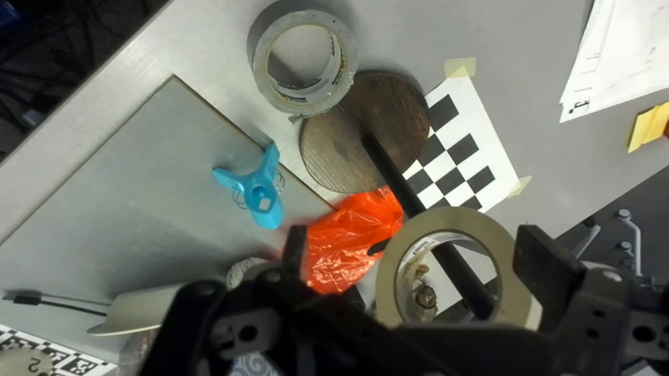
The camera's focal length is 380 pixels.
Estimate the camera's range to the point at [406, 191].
0.398 metres

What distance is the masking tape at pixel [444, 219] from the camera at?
0.281 metres

